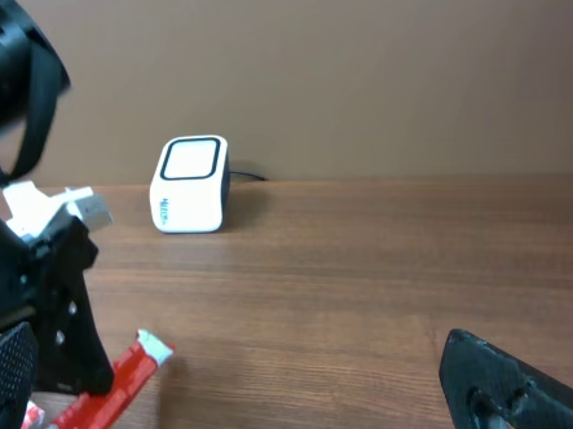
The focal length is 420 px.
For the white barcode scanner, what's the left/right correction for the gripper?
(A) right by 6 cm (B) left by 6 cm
B
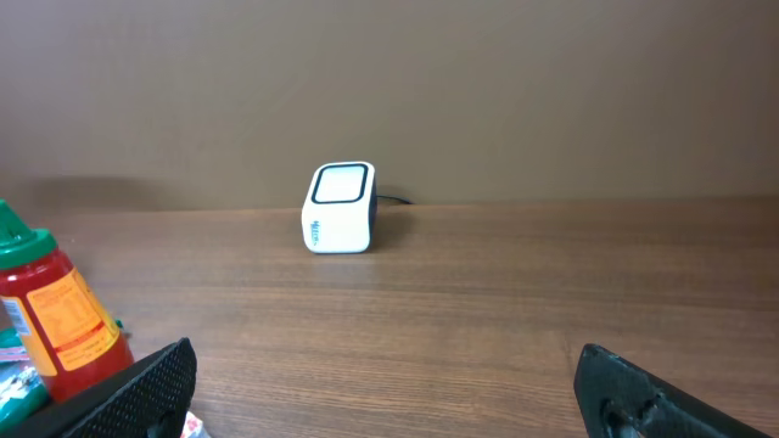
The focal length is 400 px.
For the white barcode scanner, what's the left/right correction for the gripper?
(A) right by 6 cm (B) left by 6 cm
B
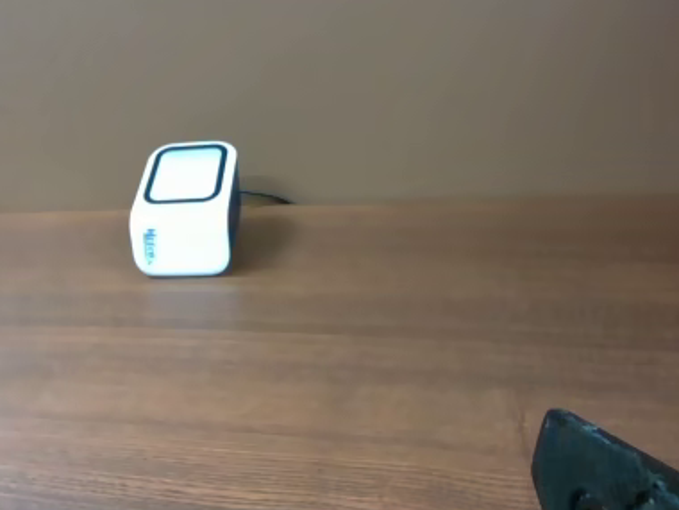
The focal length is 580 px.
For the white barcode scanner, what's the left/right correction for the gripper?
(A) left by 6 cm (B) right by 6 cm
A
